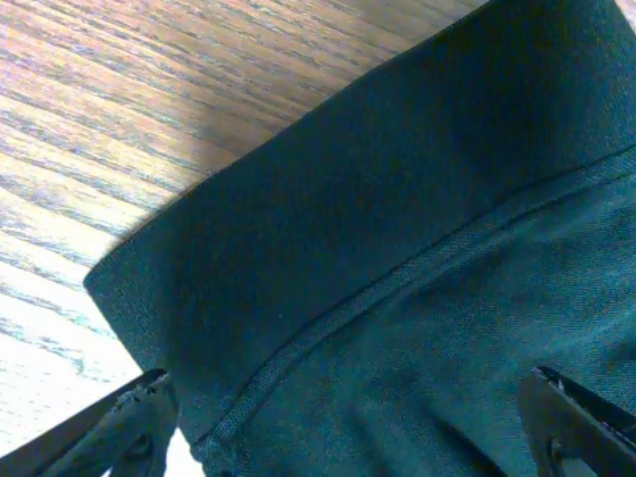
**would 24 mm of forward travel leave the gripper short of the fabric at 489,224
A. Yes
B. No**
A

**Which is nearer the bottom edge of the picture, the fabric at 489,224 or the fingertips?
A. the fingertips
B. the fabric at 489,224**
A

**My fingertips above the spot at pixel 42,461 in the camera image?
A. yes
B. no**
A

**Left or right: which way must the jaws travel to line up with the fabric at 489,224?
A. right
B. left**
A

